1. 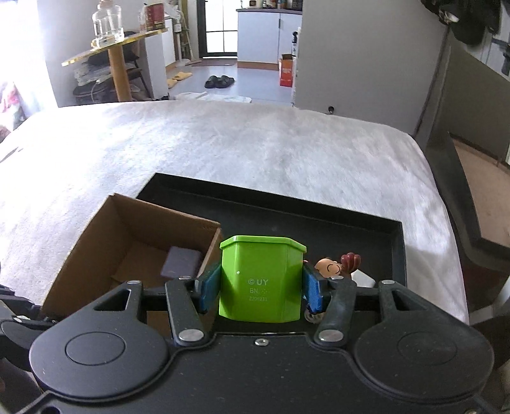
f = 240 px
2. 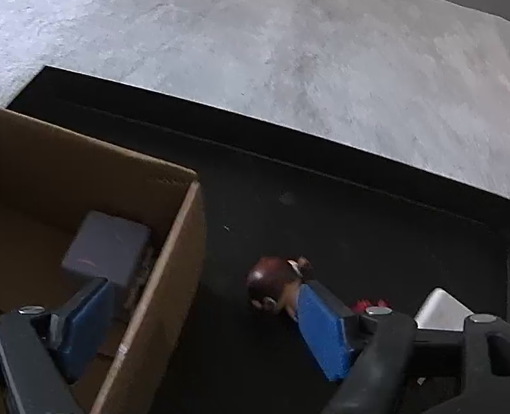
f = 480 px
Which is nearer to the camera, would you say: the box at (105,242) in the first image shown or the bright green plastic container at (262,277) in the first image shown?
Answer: the bright green plastic container
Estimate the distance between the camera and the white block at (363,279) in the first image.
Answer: 25.7 cm
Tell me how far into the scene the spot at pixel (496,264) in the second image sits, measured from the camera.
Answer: 32.0 cm
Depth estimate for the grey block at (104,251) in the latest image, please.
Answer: 23.4 cm
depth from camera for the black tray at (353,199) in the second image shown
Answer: 33.7 cm
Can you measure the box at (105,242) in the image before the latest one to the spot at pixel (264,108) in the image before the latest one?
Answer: 53.0 cm
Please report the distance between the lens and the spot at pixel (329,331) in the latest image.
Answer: 10.0 cm
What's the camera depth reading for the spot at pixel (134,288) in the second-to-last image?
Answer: 7.8 cm
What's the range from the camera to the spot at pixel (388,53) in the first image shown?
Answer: 102.6 cm
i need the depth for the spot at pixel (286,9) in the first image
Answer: 177.1 cm
